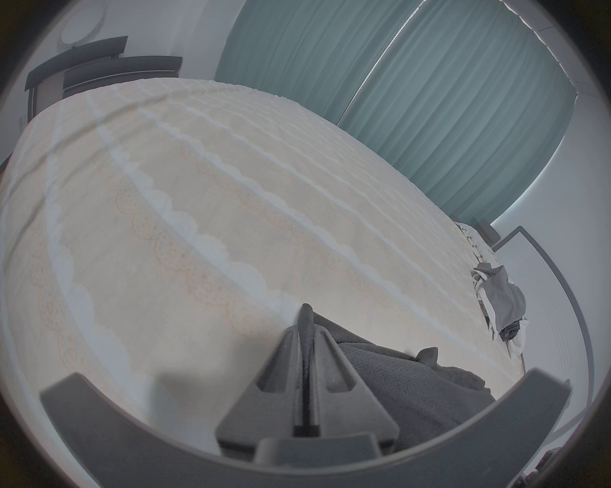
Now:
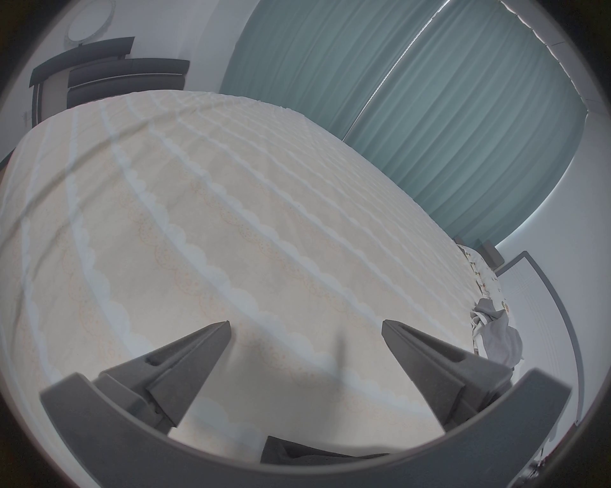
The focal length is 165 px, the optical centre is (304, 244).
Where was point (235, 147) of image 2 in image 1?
[247, 117]
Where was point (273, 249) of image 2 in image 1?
[293, 177]
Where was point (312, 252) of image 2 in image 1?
[324, 185]
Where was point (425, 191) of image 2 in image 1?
[419, 171]
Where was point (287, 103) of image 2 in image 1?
[280, 93]
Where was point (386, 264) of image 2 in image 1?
[387, 209]
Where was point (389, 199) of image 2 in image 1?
[385, 171]
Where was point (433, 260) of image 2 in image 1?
[430, 221]
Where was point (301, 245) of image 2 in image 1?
[315, 179]
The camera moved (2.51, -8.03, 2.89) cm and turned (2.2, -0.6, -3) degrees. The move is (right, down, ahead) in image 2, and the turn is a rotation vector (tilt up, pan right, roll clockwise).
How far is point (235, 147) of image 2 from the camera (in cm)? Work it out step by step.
Match in image 1: (247, 117)
Lens distortion: too large to triangulate
Estimated depth: about 26.2 cm
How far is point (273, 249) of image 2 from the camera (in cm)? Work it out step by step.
Match in image 1: (293, 177)
Lens distortion: small
Without the rotation = (293, 177) rotated by (-2.2, 0.6, 3) degrees = (298, 184)
Shift in y = 184 - 249 = -65 px
Pixels from centre = 184 - 244 = -60 px
Depth = (focal length * move down - pixels from centre * move ahead) / shift = (165 * (-8.03) - (-60) * 2.89) / (-65) = (-1324.95 - (-173.4)) / (-65) = -1151.55 / (-65) = 17.7 cm
